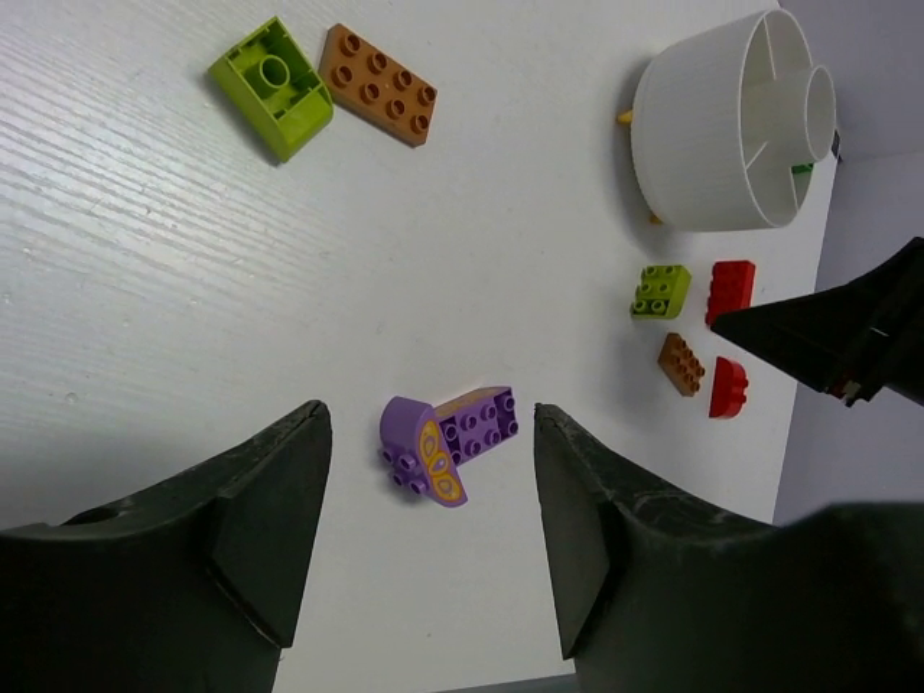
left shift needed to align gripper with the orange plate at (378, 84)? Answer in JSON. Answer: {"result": true}
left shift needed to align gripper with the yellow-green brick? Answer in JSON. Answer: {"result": true}
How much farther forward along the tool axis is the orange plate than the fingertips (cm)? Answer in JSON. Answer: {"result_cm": 19.8}
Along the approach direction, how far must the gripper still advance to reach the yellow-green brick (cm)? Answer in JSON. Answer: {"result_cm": 15.1}
